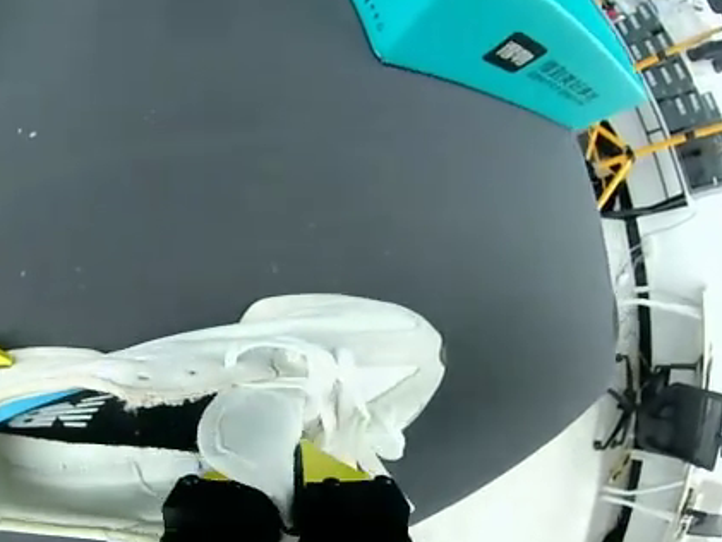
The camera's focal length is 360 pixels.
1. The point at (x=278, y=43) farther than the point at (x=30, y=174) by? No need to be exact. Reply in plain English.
The extra depth of the point at (x=278, y=43) over the point at (x=30, y=174) is 10 centimeters.
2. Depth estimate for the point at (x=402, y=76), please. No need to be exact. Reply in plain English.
Seen from the camera, the point at (x=402, y=76) lies at a depth of 32 centimeters.
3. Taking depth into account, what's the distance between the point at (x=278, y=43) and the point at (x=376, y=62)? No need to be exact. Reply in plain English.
A string stretched from the point at (x=278, y=43) to the point at (x=376, y=62) would measure 9 centimeters.
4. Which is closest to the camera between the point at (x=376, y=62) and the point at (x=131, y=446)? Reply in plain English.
Of the two, the point at (x=376, y=62) and the point at (x=131, y=446), the one nearest the camera is the point at (x=131, y=446).
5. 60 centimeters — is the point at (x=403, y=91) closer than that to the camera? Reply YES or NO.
YES
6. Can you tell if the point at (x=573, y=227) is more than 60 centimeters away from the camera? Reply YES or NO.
NO
